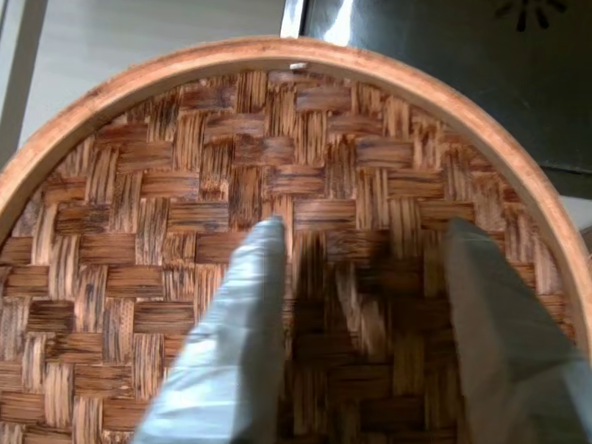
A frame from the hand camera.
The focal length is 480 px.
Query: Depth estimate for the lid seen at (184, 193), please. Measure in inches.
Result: about 7.6 inches
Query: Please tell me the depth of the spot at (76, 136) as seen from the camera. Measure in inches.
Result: about 8.0 inches
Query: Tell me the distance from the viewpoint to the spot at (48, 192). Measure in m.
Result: about 0.203 metres
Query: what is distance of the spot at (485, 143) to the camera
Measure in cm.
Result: about 18.5 centimetres
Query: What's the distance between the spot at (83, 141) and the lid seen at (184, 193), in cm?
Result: about 5.1 centimetres
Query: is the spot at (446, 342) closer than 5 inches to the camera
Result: no
